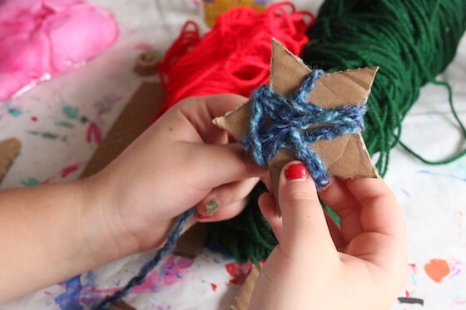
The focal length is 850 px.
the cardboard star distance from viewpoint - 0.456 m.
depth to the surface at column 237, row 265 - 0.585 m.
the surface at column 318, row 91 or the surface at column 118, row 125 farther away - The surface at column 118, row 125.
